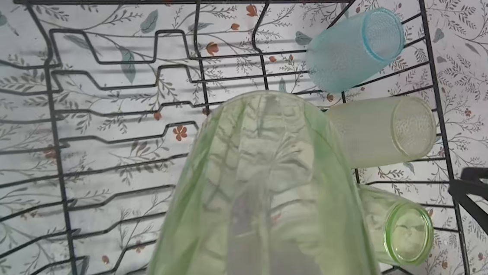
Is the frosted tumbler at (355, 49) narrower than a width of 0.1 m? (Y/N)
Y.
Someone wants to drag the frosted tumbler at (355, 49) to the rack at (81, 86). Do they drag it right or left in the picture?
Left.
